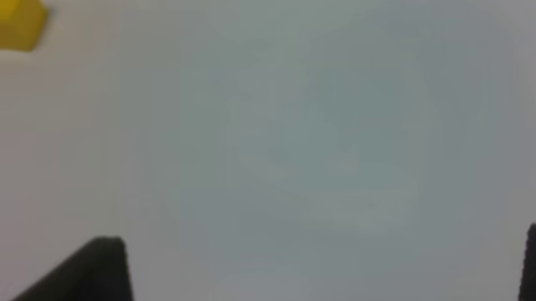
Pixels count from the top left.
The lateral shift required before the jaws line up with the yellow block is 19.2 centimeters left.
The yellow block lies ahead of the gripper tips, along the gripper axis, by 30.8 centimeters.
